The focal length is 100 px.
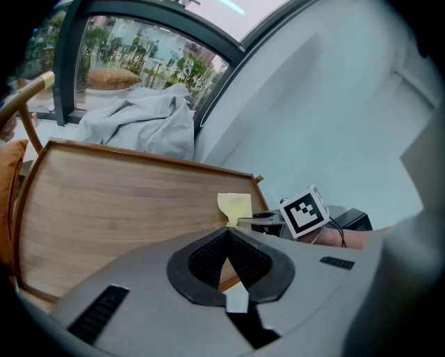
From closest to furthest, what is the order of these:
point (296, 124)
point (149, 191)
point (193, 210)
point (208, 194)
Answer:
point (149, 191) → point (193, 210) → point (208, 194) → point (296, 124)

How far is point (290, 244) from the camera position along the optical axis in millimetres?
65

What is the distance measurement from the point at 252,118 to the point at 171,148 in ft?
1.132

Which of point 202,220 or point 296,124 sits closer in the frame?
point 202,220

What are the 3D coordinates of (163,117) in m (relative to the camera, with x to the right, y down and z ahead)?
(-0.273, -0.266, 0.396)

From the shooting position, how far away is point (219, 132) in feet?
1.421

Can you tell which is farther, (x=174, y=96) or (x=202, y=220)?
(x=174, y=96)

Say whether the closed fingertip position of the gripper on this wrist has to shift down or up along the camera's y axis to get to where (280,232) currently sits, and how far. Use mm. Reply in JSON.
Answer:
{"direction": "down", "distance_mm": 47}

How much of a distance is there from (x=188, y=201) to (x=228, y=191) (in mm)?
128

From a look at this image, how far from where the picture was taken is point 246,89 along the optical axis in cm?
33.8

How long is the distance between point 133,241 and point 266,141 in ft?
1.703

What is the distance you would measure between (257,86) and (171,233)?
19.20 inches

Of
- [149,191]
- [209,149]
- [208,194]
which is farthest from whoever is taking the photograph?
[209,149]

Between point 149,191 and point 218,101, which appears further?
point 218,101

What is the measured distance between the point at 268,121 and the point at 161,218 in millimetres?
509

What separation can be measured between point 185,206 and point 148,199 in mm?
76

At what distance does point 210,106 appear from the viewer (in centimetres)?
50.6

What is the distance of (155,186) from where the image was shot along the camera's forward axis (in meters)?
0.191

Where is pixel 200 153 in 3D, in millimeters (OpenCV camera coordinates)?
(-130, -124, 550)

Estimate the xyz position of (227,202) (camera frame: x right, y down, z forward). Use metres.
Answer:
(0.008, 0.064, 0.258)

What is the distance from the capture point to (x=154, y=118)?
0.375 metres

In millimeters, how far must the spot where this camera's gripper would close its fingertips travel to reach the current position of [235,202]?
149

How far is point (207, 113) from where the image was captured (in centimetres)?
53.1

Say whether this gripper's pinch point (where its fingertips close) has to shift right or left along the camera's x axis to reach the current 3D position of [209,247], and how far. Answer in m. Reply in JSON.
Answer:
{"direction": "left", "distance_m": 0.020}

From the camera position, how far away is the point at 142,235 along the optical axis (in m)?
0.133

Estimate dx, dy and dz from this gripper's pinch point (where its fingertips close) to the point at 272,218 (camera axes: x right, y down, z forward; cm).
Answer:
(9.4, 3.3, 9.3)

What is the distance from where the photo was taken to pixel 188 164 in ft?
0.856
